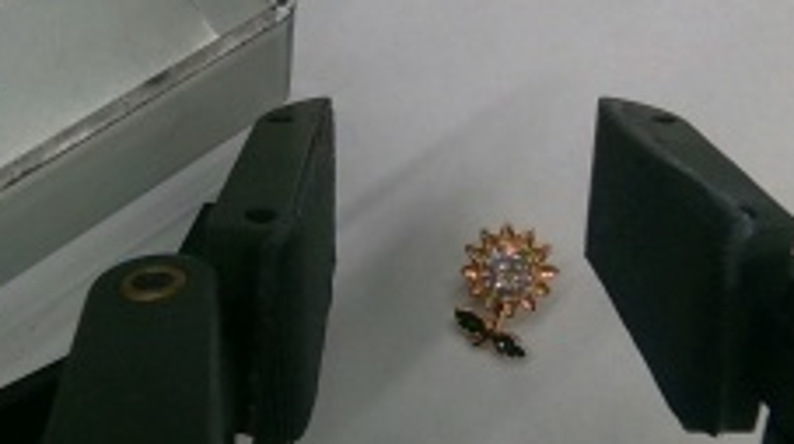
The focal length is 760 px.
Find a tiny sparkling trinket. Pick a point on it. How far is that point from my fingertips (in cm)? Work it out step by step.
Where the fingertips would meet: at (477, 204), depth ≈ 11.4 cm
Tiny sparkling trinket: at (508, 270), depth ≈ 12.2 cm
Ahead = object depth − fingertip depth = 12.2 − 11.4 = 0.8 cm
Right of the fingertips ≈ 0.6 cm
Down from the fingertips ≈ 1.1 cm
Distance = √(ahead² + right² + down²) = √(0.8² + 0.6² + 1.1²) = 1.5 cm
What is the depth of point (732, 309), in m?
0.073
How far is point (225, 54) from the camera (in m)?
0.088
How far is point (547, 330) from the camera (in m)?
0.128
